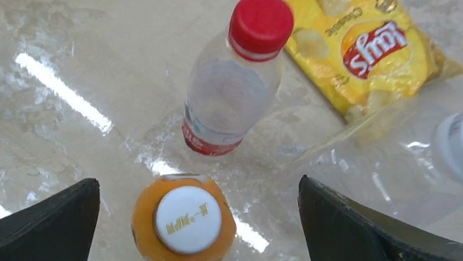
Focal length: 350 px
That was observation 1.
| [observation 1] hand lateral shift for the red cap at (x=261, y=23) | Right 3.1 cm |
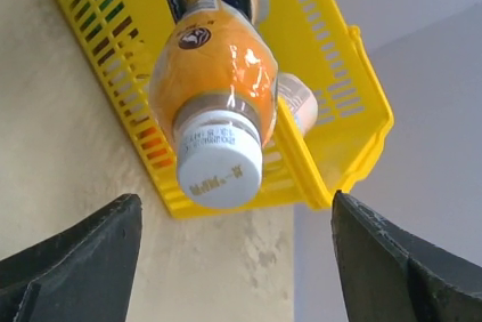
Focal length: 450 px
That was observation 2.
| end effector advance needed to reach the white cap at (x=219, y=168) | 1.4 cm |
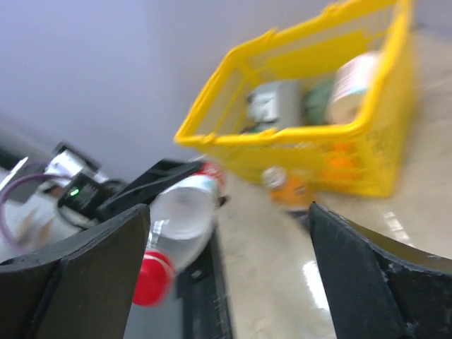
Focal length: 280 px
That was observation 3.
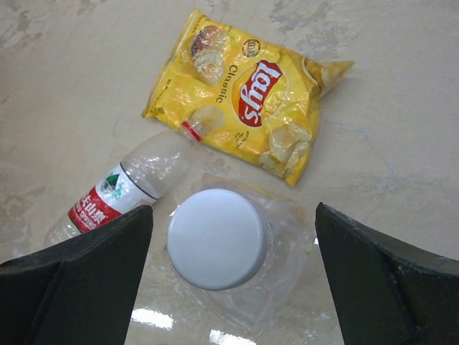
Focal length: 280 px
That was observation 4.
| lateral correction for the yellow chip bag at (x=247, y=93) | Right |
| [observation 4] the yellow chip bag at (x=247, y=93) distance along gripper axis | 21.8 cm |
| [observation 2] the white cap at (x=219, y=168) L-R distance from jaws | Left 0.6 cm |
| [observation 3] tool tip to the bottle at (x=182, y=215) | 12.2 cm |
